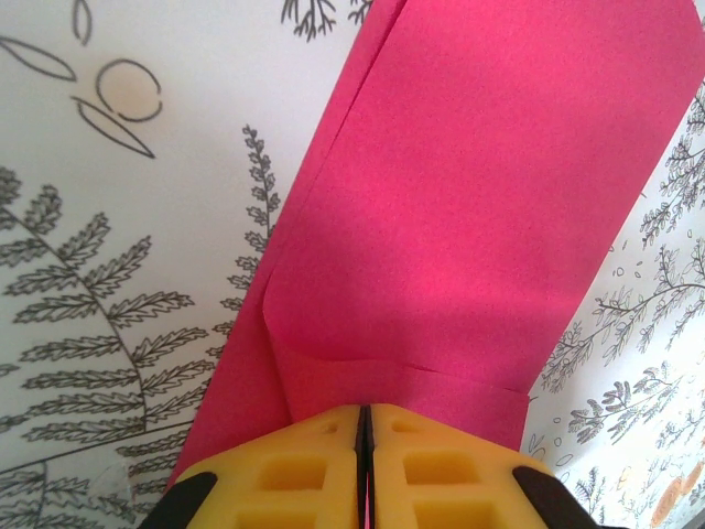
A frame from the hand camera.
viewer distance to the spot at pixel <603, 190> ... 119mm
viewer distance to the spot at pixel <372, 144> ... 75mm
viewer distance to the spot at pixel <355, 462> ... 67mm
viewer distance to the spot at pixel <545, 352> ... 128mm
